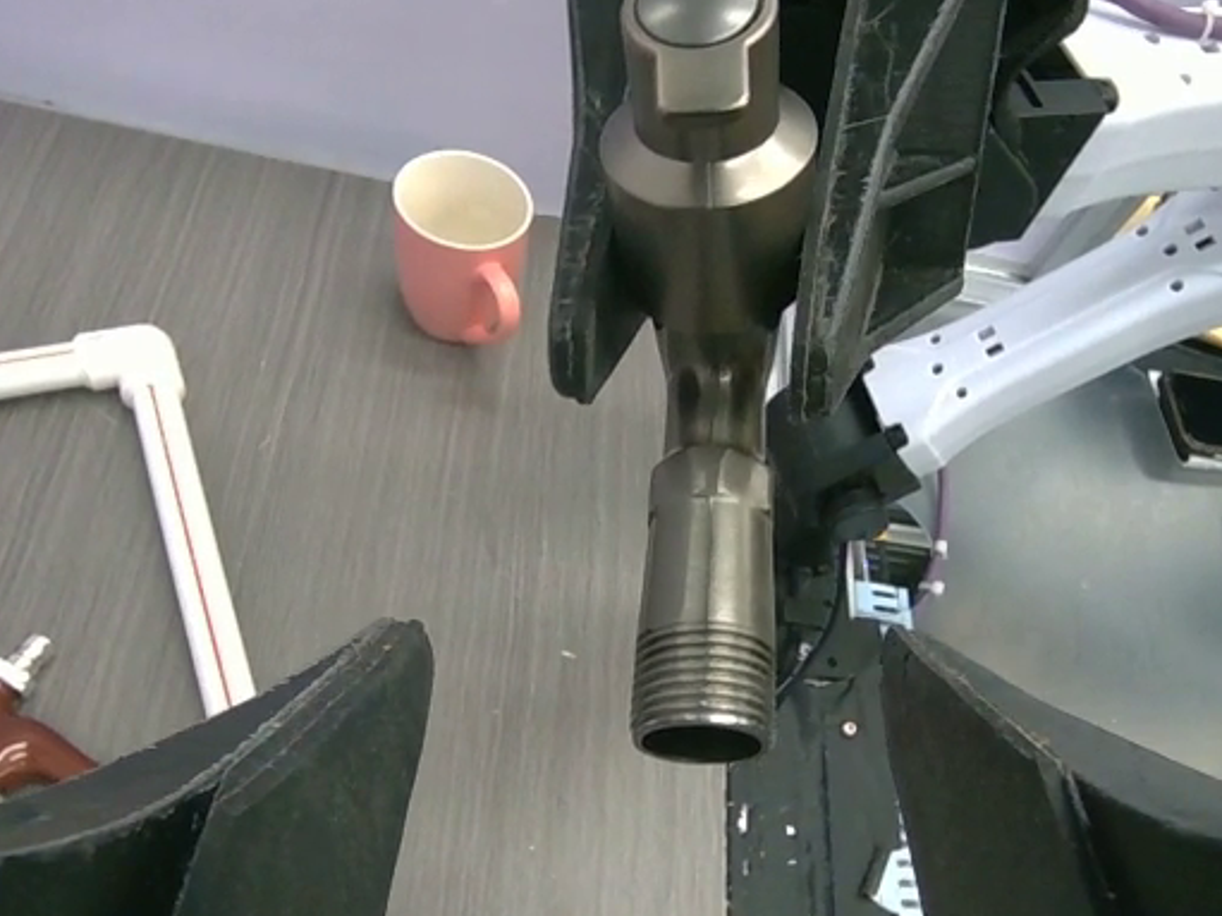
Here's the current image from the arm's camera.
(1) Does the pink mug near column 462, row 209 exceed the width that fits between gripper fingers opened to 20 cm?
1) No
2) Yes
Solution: 1
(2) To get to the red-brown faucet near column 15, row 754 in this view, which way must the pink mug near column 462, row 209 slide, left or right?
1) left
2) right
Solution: 1
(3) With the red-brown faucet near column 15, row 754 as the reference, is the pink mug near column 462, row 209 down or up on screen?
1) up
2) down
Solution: 1
